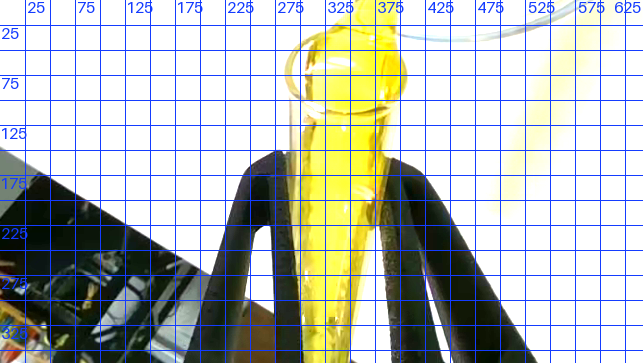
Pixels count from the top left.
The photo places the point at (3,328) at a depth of 2053 millimetres.
